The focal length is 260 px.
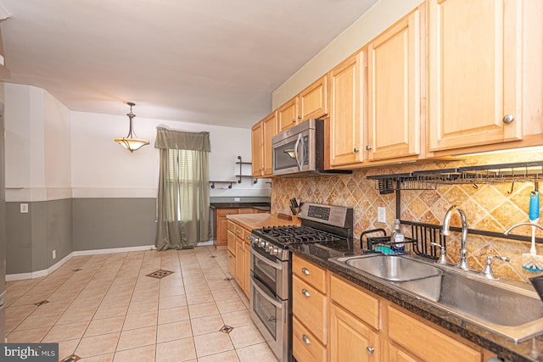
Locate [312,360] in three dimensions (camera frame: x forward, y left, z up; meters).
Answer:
(1.58, -0.25, -1.08)

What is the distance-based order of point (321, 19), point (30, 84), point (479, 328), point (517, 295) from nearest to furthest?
point (479, 328), point (517, 295), point (321, 19), point (30, 84)

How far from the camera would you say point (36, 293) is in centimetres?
310

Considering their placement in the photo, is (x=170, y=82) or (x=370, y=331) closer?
(x=370, y=331)

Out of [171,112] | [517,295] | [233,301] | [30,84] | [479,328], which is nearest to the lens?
[479,328]

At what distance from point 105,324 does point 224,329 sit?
1.12 metres

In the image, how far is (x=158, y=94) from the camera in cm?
381

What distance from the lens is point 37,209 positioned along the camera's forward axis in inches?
143

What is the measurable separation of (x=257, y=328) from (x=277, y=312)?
59cm

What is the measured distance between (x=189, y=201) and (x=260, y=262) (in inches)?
135

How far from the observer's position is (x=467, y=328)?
0.79 m

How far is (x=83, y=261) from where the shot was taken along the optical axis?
4.36 metres

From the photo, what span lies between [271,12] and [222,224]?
398 centimetres

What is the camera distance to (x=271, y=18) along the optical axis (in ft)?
6.86

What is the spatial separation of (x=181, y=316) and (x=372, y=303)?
210cm

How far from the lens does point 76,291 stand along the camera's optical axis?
3.18 meters

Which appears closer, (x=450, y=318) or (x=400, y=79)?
(x=450, y=318)

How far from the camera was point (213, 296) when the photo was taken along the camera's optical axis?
9.98 ft

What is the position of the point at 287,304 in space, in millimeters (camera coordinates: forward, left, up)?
(1849, -111, -872)

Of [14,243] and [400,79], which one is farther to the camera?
[14,243]

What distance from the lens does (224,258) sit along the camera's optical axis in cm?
456

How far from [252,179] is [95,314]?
3.97 m

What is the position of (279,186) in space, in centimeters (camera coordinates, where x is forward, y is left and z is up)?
(361, -11, -8)
